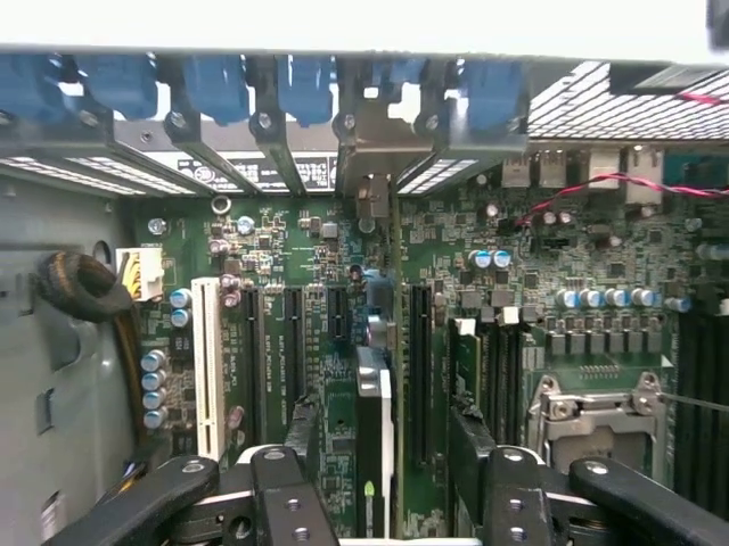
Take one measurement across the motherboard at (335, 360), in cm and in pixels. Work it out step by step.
Physical size: about 27.0 cm
Endpoints: (147, 374), (678, 336)
Size in the image = sqrt((678 - 147)^2 + (374 - 336)^2) = 532 px
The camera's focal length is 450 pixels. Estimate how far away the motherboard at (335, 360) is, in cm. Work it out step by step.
Depth = focal length * physical size / size in the image = 450 * 27.0 / 532 = 22.8 cm
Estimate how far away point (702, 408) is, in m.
0.236
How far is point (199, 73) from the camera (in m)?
0.092
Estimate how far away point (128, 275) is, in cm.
18.4
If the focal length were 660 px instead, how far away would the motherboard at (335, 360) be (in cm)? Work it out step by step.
Depth = focal length * physical size / size in the image = 660 * 27.0 / 532 = 33.5 cm
